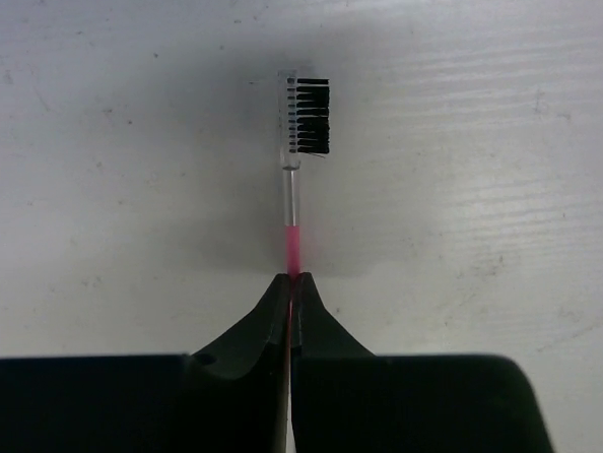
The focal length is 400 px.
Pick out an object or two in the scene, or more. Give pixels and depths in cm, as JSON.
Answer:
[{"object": "white worktop", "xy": [511, 135], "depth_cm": 12.7}, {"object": "slim brush", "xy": [290, 201], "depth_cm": 14.2}]

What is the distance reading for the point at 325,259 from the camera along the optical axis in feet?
0.505

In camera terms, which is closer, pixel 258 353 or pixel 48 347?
pixel 258 353

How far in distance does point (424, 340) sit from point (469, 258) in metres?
0.042

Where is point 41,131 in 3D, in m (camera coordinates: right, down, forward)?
(-0.092, -0.034, 0.142)

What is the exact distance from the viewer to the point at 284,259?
15.6 centimetres

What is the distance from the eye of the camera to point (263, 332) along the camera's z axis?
0.089m

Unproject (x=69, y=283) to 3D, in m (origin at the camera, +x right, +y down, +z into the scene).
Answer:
(-0.099, 0.024, 0.171)

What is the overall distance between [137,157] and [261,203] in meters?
0.047

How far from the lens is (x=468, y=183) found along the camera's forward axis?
0.135m

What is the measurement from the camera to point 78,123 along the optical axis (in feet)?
0.458

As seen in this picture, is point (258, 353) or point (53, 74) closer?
point (258, 353)

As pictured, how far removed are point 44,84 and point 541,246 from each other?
182mm

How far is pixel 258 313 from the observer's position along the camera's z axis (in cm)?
10.3

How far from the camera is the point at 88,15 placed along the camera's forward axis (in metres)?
0.124

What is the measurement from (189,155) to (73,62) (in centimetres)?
4.6

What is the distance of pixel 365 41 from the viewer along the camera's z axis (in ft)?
0.393

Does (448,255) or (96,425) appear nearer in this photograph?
(96,425)
